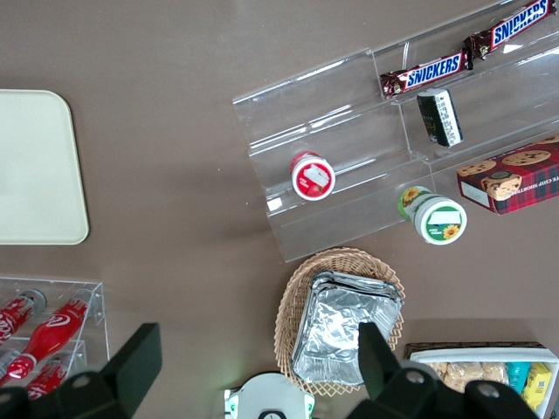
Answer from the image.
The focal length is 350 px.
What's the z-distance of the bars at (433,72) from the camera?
48.6 cm
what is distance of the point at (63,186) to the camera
58.6 cm
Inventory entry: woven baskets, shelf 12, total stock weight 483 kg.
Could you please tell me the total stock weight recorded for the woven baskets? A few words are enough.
483 kg
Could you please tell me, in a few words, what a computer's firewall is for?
Blocking unwanted network traffic
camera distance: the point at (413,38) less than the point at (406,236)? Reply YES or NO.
YES
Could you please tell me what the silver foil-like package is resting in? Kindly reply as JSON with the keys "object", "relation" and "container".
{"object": "silver foil-like package", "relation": "in", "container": "round woven basket"}
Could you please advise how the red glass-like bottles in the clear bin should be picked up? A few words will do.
Gently, with a secure grip
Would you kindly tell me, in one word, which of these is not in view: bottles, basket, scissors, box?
Scissors
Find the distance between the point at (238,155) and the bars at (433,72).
31.9 cm
